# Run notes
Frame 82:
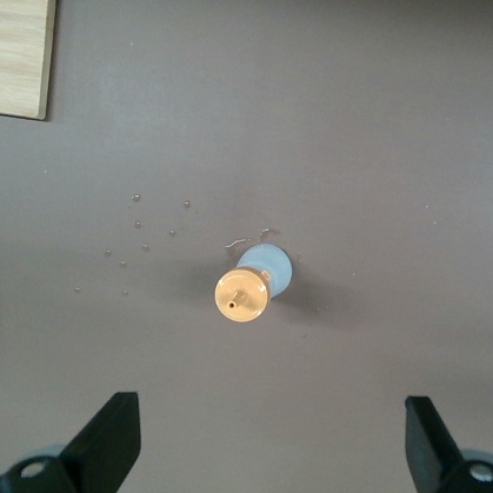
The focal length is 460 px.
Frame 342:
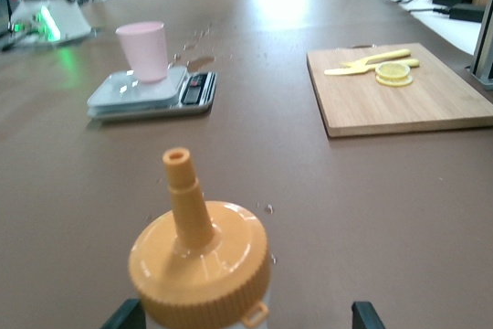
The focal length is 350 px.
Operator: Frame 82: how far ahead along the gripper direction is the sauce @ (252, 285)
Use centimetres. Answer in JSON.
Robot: {"value_cm": 28.4}
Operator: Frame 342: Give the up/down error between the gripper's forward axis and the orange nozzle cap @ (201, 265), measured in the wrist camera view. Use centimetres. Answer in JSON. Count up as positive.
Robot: {"up_cm": 3.4}
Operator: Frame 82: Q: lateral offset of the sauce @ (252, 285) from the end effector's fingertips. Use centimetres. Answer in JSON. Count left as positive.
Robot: {"left_cm": 4.0}
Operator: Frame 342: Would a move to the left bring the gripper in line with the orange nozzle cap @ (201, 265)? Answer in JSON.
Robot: {"value": true}
